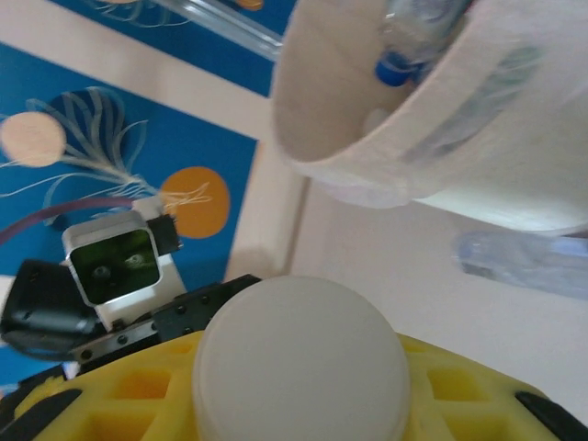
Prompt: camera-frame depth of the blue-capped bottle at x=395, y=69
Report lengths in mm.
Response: 327 millimeters

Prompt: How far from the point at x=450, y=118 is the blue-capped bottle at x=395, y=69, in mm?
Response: 167 millimeters

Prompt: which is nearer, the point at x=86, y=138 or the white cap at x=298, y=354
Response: The white cap at x=298, y=354

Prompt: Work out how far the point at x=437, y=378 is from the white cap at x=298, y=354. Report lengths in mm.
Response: 30 millimeters

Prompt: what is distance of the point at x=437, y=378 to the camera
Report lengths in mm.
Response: 69 millimeters

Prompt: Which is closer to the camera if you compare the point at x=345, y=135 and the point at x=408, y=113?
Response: The point at x=408, y=113

